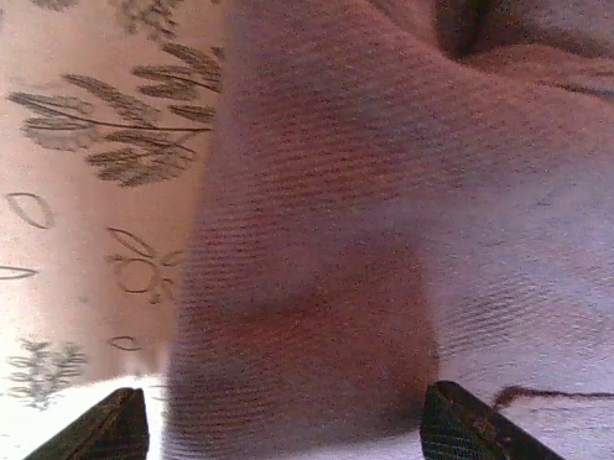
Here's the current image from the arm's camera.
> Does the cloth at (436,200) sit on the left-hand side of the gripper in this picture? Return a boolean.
False
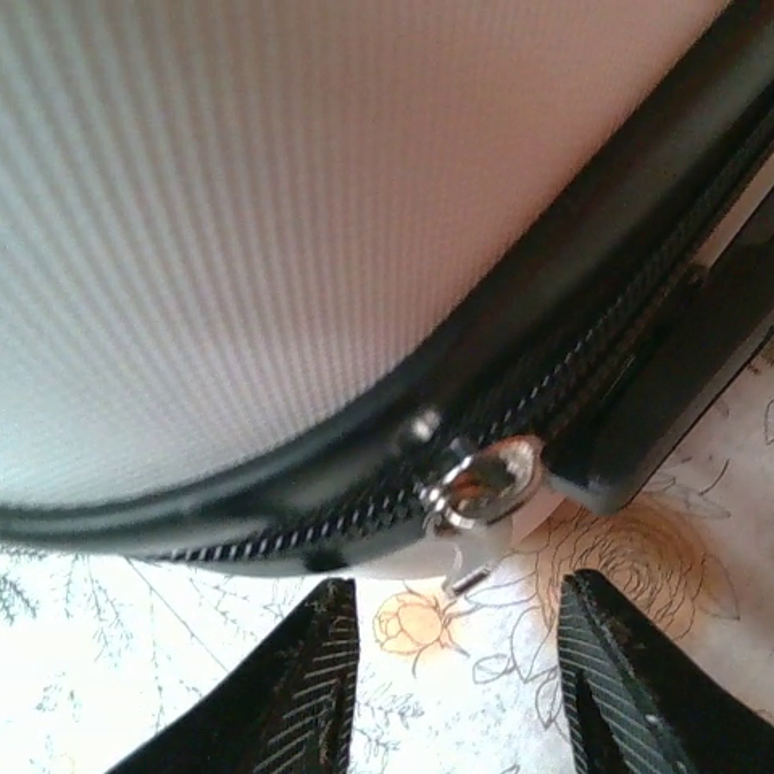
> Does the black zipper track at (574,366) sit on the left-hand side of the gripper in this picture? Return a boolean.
False
